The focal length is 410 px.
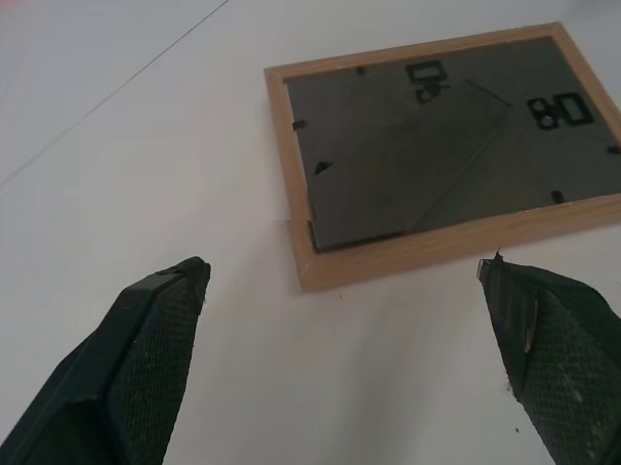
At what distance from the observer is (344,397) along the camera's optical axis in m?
0.170

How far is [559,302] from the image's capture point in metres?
0.070

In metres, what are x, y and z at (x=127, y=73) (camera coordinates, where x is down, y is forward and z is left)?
(-0.108, 0.273, 0.124)

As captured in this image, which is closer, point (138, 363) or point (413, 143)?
point (138, 363)

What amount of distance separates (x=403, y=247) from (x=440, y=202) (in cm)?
2.7

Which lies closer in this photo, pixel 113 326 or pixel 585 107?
pixel 113 326

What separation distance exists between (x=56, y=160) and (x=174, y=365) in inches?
8.68

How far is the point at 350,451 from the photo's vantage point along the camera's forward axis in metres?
0.161

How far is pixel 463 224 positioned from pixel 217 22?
0.741 ft

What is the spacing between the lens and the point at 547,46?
0.743ft

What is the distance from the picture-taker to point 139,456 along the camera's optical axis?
0.063 meters

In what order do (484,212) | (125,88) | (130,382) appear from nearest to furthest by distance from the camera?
(130,382) < (484,212) < (125,88)

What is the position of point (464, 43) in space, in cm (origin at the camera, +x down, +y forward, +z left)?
(-10.8, 22.9, -8.8)

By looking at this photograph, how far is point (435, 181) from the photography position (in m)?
0.188

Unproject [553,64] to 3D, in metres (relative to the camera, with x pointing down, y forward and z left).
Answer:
(-0.093, 0.220, -0.134)

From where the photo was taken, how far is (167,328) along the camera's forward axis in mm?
76

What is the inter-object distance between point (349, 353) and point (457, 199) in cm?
8.5

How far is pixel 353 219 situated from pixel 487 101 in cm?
9.9

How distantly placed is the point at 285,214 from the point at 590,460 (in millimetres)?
163

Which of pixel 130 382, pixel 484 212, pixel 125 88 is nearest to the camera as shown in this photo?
pixel 130 382

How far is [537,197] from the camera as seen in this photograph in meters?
0.185

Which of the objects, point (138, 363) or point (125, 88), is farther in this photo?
point (125, 88)

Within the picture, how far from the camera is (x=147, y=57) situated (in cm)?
27.8
